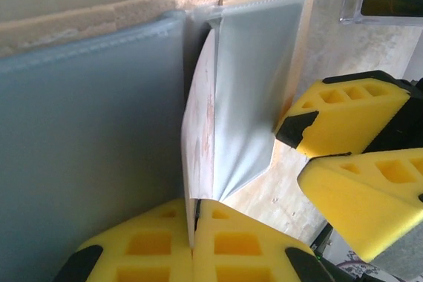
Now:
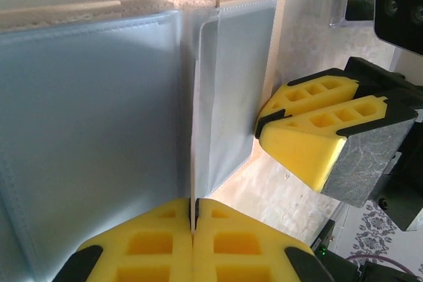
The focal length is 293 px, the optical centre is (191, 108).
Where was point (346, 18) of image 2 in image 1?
[362, 13]
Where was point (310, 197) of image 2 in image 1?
[305, 210]
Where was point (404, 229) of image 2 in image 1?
out of view
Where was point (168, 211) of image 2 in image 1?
on the gripper
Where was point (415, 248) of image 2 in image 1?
hidden
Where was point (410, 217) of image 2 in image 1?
out of view
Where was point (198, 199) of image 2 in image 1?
on the gripper
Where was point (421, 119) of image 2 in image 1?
out of view
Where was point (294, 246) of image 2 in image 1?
on the gripper
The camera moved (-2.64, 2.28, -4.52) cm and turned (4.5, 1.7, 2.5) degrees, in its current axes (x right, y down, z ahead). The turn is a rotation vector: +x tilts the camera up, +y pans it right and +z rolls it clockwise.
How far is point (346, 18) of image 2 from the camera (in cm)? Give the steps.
Same point in image 1: (362, 13)
Lens distortion: small
Corrected for the turn = (362, 13) rotated by (-4.5, -1.7, -2.5) degrees = (343, 32)
Shift in y = 32 − 18 = 14 px
Pixels from centre = 32 − 108 = -76 px
Depth = (focal length × move down − pixels from centre × move ahead) ÷ shift = (293 × 2.28 − (-76) × (-4.52)) ÷ 14 = (668.04 − 343.52) ÷ 14 = 324.52 ÷ 14 = 23.2 cm
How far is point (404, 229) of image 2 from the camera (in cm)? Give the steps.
Same point in image 1: out of view, so can't triangulate
Depth by eye ≈ 15.7 cm
